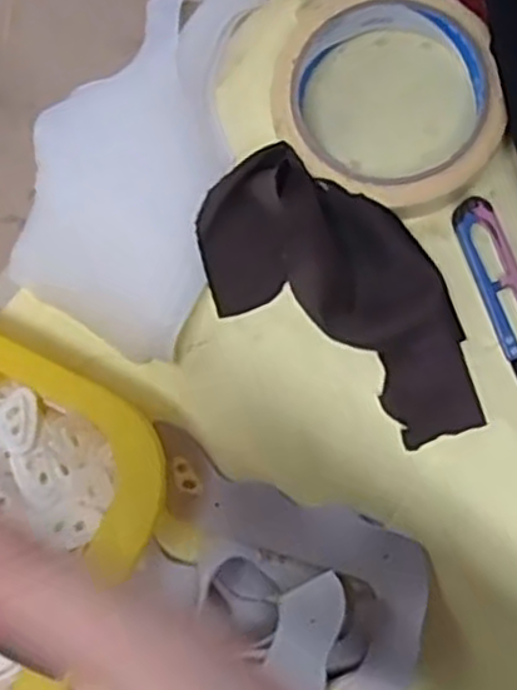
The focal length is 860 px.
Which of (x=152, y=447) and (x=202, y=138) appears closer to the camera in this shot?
(x=152, y=447)

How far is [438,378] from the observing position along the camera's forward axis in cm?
34.6

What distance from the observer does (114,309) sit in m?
0.365

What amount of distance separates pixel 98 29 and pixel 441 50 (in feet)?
0.511

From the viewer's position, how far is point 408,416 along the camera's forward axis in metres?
0.347

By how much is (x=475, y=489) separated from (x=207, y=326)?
12.8 centimetres

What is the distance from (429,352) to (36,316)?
16.6 cm

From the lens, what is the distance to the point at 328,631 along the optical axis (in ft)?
1.027

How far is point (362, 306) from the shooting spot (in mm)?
347

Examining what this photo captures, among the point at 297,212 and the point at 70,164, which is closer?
the point at 297,212

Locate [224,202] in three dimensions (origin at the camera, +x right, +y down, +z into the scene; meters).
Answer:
(-0.014, -0.059, 0.354)

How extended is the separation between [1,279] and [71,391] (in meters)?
0.075

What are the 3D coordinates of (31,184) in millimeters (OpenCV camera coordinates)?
(-98, -70, 382)

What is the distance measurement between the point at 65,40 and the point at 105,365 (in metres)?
0.151

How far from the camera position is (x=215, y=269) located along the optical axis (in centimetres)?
35.8

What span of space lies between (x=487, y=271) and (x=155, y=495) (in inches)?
6.42

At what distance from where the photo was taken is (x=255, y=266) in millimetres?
360

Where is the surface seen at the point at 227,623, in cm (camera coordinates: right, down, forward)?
(-1.1, 10.8, 34.4)

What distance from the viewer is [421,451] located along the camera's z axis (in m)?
0.344

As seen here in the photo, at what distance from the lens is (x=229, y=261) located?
0.359 meters
